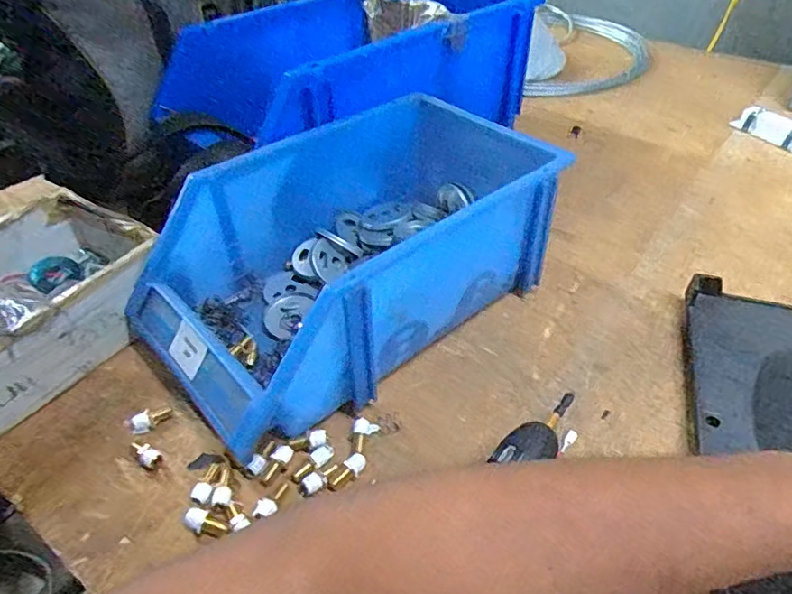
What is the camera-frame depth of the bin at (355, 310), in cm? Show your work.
Opposite edges: (200, 414), (572, 154)
Physical size parallel to the image plane ≈ 38.1 cm
Size in the image = √((572 - 200)² + (414 - 154)²) = 454 px
Focal length ≈ 560 px
Distance = focal length × physical size / size in the image = 560 × 38.1 / 454 = 47.0 cm
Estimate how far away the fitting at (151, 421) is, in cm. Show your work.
Opposite edges: (130, 432), (171, 408)
Physical size parallel to the image plane ≈ 3.5 cm
Size in the image = √((171 - 130)² + (432 - 408)²) = 48 px
Distance = focal length × physical size / size in the image = 560 × 3.5 / 48 = 40.8 cm
